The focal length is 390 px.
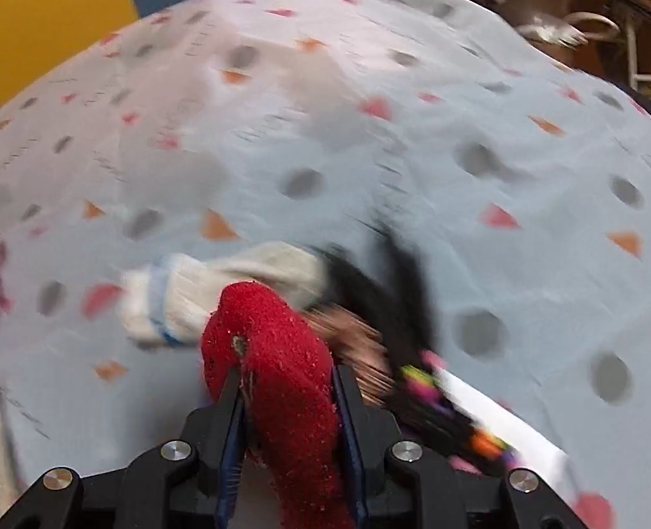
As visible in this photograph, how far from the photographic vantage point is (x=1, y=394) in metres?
0.215

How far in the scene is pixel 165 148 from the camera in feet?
1.055

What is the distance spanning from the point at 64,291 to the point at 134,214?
0.089 meters

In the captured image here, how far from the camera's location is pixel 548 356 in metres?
0.198

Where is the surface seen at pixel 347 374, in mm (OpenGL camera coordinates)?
(7, -31, -110)

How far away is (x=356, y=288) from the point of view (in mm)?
193

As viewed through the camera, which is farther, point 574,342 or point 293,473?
point 574,342

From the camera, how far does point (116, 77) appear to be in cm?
45.2

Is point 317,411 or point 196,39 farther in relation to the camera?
point 196,39

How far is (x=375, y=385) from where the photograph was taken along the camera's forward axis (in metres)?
0.168

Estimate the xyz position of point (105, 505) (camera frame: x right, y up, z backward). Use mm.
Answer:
(-43, -49, -59)

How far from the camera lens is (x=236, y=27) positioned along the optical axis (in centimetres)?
37.9

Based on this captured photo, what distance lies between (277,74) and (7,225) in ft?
1.144

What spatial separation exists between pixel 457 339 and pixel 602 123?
28.6cm

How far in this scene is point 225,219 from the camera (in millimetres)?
274

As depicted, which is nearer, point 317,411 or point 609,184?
point 317,411

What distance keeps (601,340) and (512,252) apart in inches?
3.31
